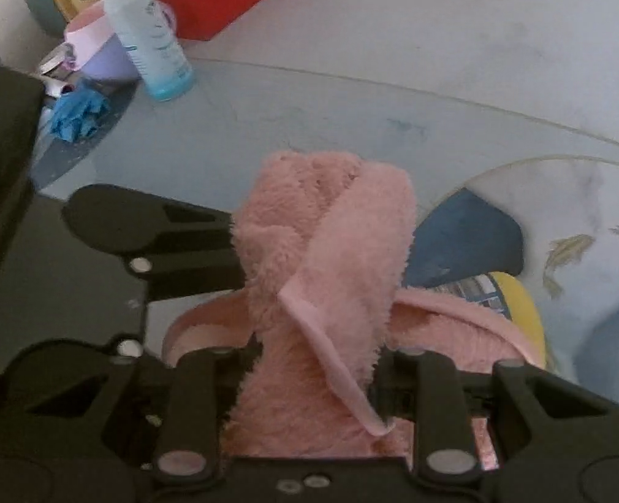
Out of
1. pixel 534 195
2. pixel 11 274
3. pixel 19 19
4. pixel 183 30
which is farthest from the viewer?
pixel 19 19

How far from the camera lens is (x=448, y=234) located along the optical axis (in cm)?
27.4

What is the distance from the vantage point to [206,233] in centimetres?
20.1

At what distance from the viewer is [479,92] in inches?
13.17

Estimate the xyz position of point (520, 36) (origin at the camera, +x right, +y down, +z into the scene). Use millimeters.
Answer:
(199, -202, 363)

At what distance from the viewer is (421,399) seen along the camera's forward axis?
78 millimetres

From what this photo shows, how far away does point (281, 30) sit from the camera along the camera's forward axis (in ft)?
1.537

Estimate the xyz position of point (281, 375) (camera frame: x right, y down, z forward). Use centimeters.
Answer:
(-0.6, 2.7, 9.6)

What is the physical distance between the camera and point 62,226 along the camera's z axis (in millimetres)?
159

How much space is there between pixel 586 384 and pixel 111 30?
507 mm

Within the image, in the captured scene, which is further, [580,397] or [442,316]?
[442,316]

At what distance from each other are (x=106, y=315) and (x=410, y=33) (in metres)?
0.390

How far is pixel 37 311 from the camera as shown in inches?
5.07

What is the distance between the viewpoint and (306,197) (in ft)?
0.462

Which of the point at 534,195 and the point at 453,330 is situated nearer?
the point at 453,330

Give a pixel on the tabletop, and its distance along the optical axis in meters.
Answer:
(451, 64), 0.364 meters

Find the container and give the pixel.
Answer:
(509, 303)

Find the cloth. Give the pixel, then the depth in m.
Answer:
(328, 248), 0.114 m

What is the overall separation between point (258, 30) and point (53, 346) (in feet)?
1.506

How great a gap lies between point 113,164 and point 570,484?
0.443 meters
